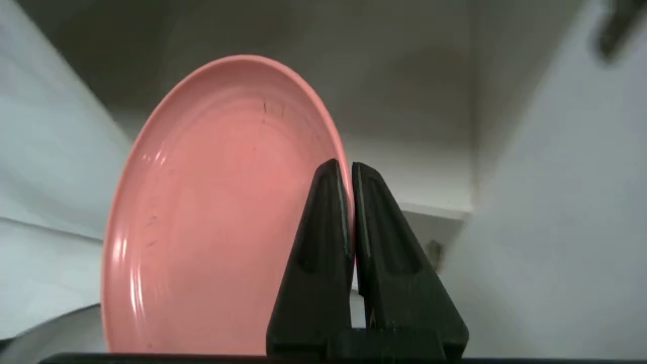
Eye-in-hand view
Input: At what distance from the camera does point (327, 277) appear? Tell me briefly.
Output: Point (327, 277) has a depth from the camera of 7.7 centimetres.
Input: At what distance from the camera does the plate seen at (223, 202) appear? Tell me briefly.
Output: The plate seen at (223, 202) has a depth from the camera of 16.5 centimetres.
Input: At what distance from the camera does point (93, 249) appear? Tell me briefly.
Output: Point (93, 249) has a depth from the camera of 79.6 centimetres.
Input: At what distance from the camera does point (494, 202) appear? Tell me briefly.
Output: Point (494, 202) has a depth from the camera of 25.7 centimetres.
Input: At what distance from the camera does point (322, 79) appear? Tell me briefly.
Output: Point (322, 79) has a depth from the camera of 46.2 centimetres.
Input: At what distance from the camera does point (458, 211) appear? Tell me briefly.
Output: Point (458, 211) has a depth from the camera of 32.6 centimetres.
